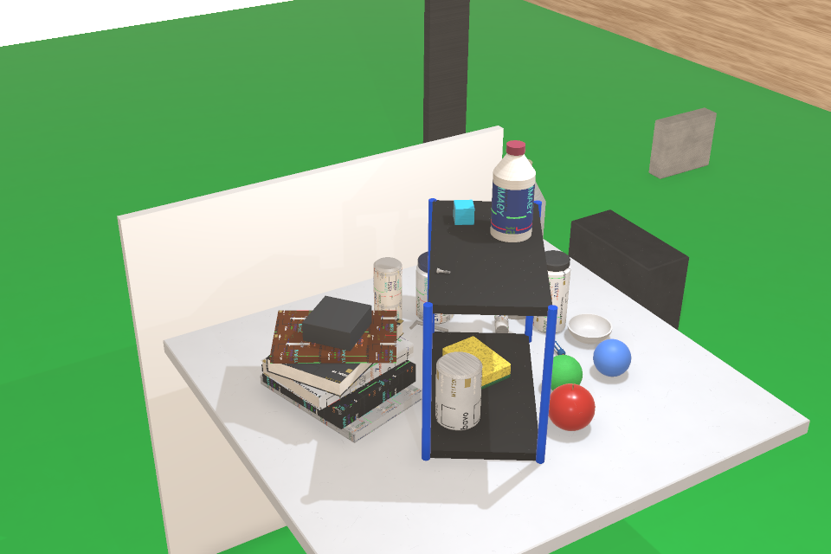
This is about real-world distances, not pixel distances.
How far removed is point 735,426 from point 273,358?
0.771m

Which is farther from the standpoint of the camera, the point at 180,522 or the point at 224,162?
the point at 224,162

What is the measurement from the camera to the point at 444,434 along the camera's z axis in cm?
174.0

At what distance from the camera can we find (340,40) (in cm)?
574.5

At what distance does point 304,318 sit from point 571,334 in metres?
0.503

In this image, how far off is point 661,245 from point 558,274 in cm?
133.4

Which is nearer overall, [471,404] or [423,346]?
[423,346]

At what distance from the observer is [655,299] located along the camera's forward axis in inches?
123.96

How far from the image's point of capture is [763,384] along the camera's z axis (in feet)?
10.138

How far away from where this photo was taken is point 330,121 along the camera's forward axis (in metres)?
4.768

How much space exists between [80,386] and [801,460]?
1.988 metres

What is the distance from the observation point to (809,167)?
172.38 inches

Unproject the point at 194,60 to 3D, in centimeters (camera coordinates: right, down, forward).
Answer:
(-112.4, -110.2, 545.8)

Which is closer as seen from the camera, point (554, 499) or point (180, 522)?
point (554, 499)

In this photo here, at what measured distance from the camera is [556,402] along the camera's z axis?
1.743 meters

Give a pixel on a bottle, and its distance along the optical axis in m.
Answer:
[512,196], 1.688 m

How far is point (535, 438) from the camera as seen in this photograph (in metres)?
1.732

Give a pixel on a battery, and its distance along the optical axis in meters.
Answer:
(501, 324), 2.003 meters

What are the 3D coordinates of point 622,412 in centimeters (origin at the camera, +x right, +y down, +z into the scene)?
(35.1, 22.9, 181.7)
